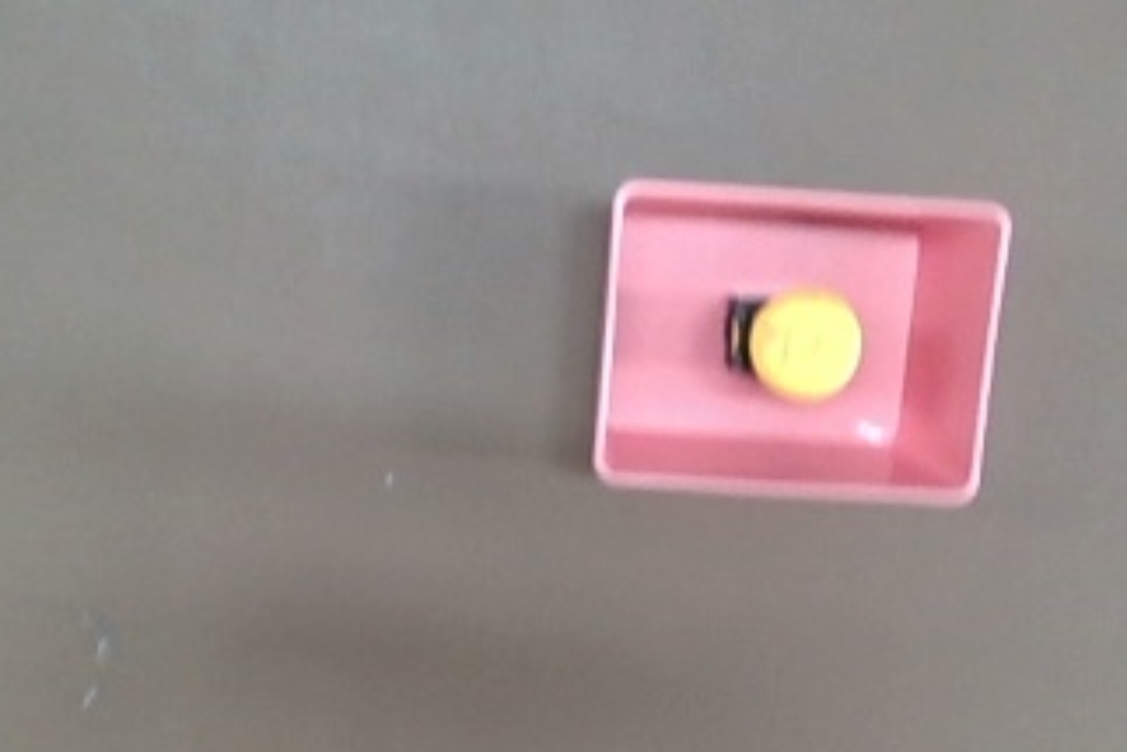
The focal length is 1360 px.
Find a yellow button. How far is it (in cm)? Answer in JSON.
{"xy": [806, 337], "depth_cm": 48.8}
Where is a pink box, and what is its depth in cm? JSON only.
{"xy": [691, 424], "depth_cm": 56.6}
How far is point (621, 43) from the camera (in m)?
0.540
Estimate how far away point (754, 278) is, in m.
0.556
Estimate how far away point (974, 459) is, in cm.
50.9
